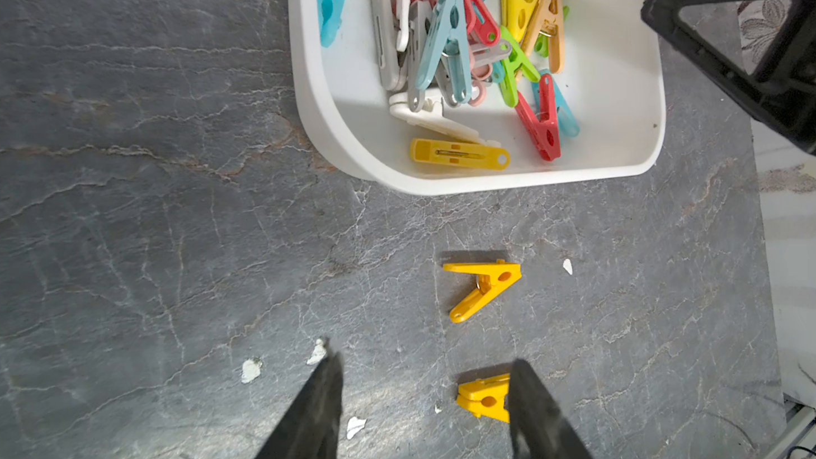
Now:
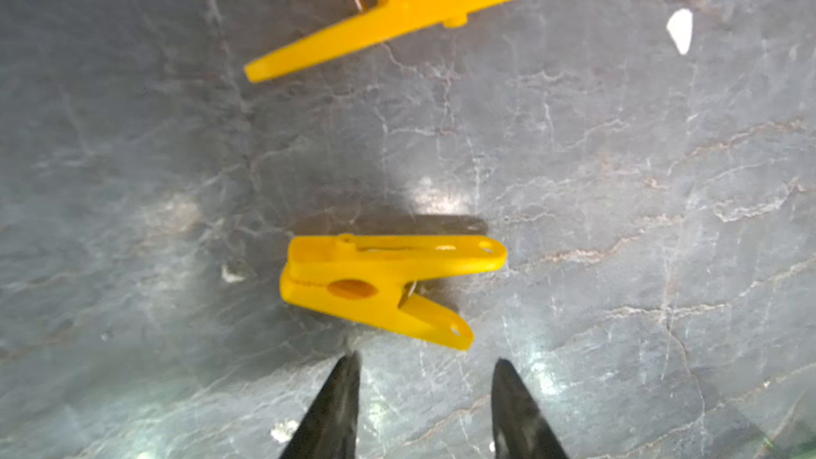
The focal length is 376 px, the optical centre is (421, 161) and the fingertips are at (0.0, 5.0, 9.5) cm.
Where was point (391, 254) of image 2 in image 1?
[497, 382]
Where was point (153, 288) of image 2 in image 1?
[413, 421]
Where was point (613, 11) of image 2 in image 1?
[545, 266]
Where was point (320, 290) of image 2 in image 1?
[478, 403]
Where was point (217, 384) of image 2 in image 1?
out of view
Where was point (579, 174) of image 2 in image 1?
[548, 333]
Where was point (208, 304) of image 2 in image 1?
[430, 427]
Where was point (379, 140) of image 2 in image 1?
[482, 335]
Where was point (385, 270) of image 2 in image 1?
[498, 389]
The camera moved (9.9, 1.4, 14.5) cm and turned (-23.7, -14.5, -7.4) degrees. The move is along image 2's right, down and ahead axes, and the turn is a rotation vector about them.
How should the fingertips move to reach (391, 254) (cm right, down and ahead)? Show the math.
In image 1: (497, 382)
Lens distortion: small
With the camera's turn undone = (497, 382) rotated by (23.7, 14.5, 7.4) degrees = (567, 226)
Disparity in x = 567 - 391 = 176 px
Pixels from centre = 567 - 421 = 146 px
Depth = (focal length × move right - pixels from centre × move ahead) / disparity = (376 × 9.9 - 146 × 14.5) / 176 = (3722.4 - 2117) / 176 = 1605.4 / 176 = 9.1 cm
Right of the camera ≈ -0.7 cm
Down from the camera ≈ 2.1 cm
From the fingertips = (right, down, depth) - fingertips = (-0.7, 2.1, 9.1) - (0.0, 5.0, 9.5) = (-0.7, -2.9, -0.4) cm
Would the fingertips close on that exact spot? no
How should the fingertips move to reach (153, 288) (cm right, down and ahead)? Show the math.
In image 1: (413, 421)
Lens distortion: small
With the camera's turn undone = (413, 421) rotated by (23.7, 14.5, 7.4) degrees = (484, 239)
Disparity in x = 484 - 153 = 331 px
Pixels from centre = 484 - 421 = 63 px
Depth = (focal length × move right - pixels from centre × move ahead) / disparity = (376 × 9.9 - 63 × 14.5) / 331 = (3722.4 - 913.5) / 331 = 2808.9 / 331 = 8.5 cm
Right of the camera ≈ -6.1 cm
Down from the camera ≈ 2.7 cm
From the fingertips = (right, down, depth) - fingertips = (-6.1, 2.7, 8.5) - (0.0, 5.0, 9.5) = (-6.1, -2.3, -1.0) cm
Would the fingertips close on that exact spot? no
